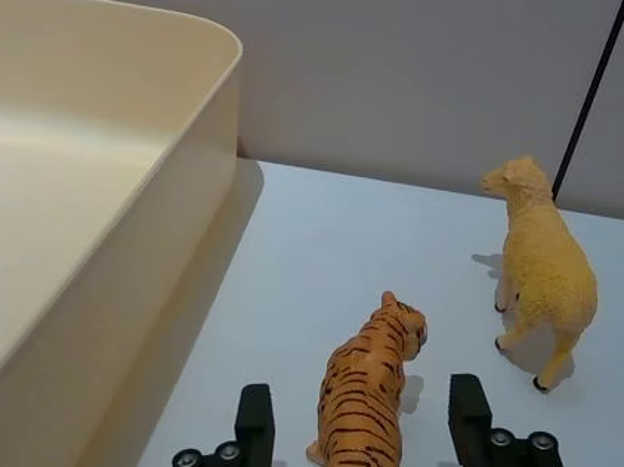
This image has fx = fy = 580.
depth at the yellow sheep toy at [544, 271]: 230 mm
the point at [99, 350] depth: 197 mm
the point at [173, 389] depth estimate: 239 mm
